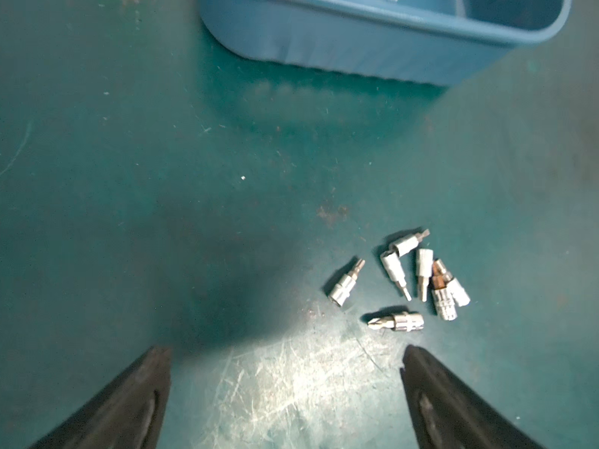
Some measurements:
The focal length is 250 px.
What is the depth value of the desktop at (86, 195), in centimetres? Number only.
13.4
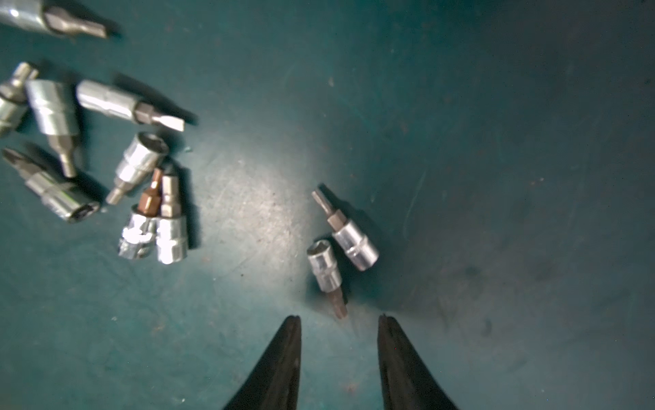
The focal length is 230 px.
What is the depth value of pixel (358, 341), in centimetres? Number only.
11.5
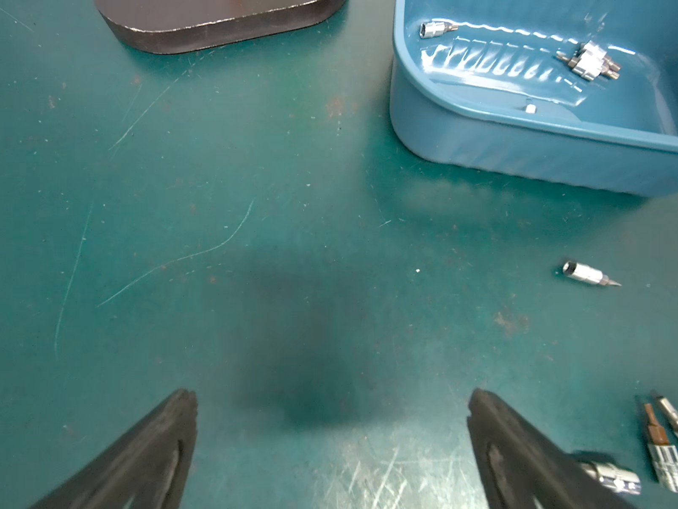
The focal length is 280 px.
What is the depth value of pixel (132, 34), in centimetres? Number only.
21.1
